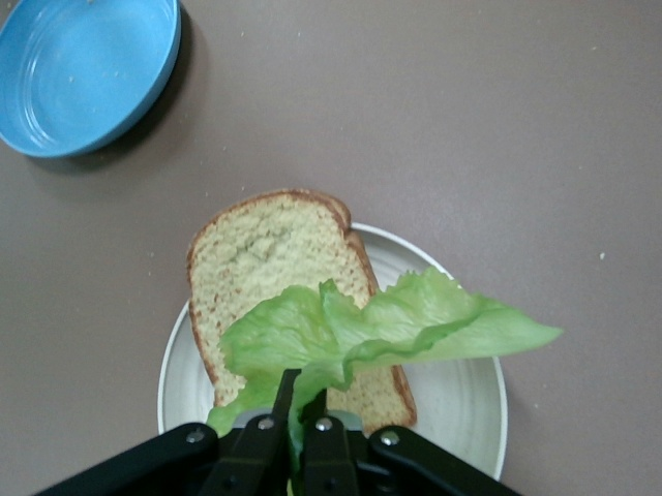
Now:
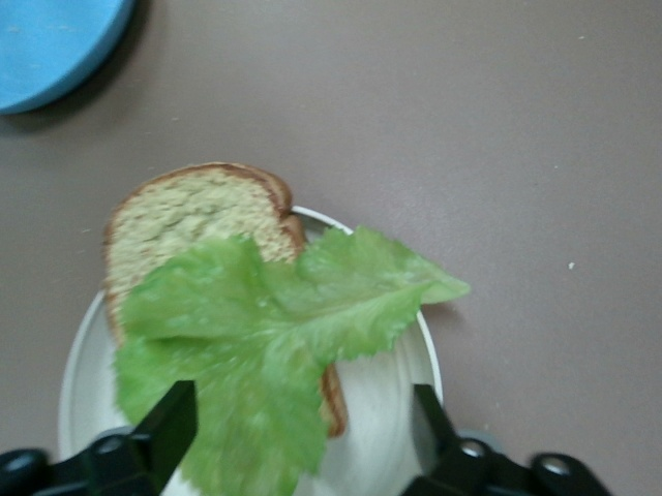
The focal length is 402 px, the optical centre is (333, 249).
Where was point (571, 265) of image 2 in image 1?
[602, 255]
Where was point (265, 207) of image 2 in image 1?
[330, 226]
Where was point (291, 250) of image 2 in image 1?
[356, 263]
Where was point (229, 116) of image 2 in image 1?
[275, 142]
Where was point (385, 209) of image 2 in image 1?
[427, 217]
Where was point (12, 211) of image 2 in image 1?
[86, 242]
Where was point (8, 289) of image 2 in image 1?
[91, 313]
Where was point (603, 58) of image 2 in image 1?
[616, 66]
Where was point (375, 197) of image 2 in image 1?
[418, 207]
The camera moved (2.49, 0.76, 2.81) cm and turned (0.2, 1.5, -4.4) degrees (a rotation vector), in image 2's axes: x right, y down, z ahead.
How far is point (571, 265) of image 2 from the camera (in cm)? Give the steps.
Match in image 1: (602, 255)
Lens distortion: small
With the camera's turn undone = (602, 255) rotated by (-0.2, -1.5, 4.4) degrees = (586, 276)
Parallax in x = 586 - 571 = 15 px
Pixels from centre = 586 - 333 = 253 px
Depth = (focal length · move right - pixels from centre · move ahead) / parallax = (402 · 2.49 - 253 · 2.81) / 15 = (1000.98 - 710.93) / 15 = 290.05 / 15 = 19.3 cm
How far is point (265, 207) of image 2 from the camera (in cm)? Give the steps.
Match in image 1: (330, 226)
Lens distortion: small
With the camera's turn undone = (330, 226) rotated by (-0.2, -1.5, 4.4) degrees = (321, 227)
Parallax in x = 321 - 265 = 56 px
Pixels from centre = 321 - 333 = -12 px
Depth = (focal length · move right - pixels from centre · move ahead) / parallax = (402 · 2.49 - (-12) · 2.81) / 56 = (1000.98 - (-33.72)) / 56 = 1034.7 / 56 = 18.5 cm
